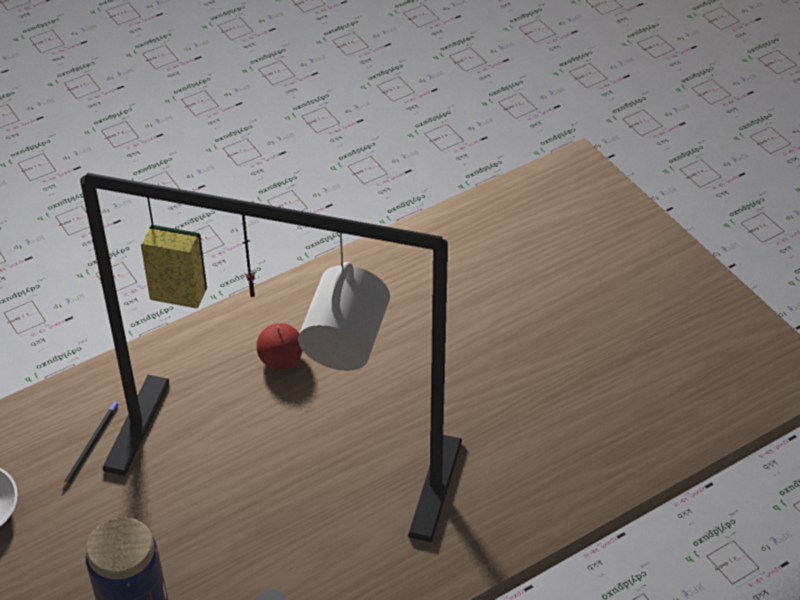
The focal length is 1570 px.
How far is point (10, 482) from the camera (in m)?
1.952
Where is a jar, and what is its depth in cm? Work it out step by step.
Location: (124, 562)
Opposite edges: (88, 570), (158, 555)
Size in pixels = √((158 − 88)² + (570 − 555)²) = 72 px
Real size ≈ 7.8 cm
Depth = focal length × real size ÷ size in pixels = 1570 × 7.8 ÷ 72 = 170.1 cm
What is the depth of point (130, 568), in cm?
171.9
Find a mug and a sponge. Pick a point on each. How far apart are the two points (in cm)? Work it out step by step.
Mug: at (344, 318), depth ≈ 172.9 cm
Sponge: at (174, 266), depth ≈ 173.8 cm
Gap in the image plane ≈ 19.7 cm
Depth gap = 173.8 − 172.9 = 0.9 cm
Distance = √(gap in the image plane² + depth gap²) = √(19.7² + 0.9²) = 19.7 cm
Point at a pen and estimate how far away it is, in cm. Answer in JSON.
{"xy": [90, 444], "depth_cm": 201.1}
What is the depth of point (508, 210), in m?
2.315
